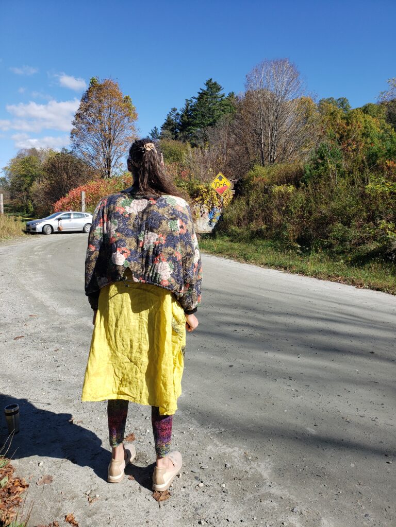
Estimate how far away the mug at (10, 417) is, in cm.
242.8
